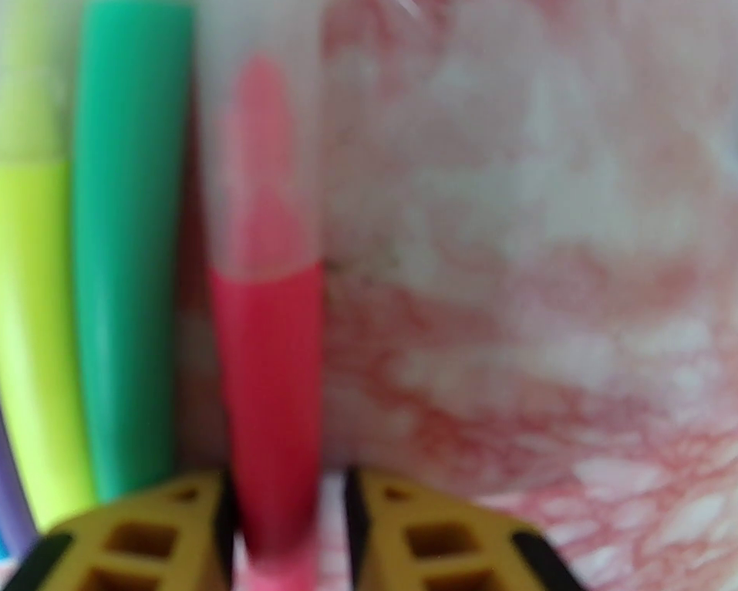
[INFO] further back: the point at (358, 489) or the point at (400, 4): point at (358, 489)
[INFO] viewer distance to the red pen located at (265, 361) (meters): 0.07
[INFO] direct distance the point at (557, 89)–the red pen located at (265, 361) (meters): 0.06
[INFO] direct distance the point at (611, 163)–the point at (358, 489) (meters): 0.07
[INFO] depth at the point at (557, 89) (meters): 0.07
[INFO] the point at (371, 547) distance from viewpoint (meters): 0.07
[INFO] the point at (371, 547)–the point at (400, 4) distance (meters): 0.08
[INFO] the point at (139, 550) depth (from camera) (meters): 0.07
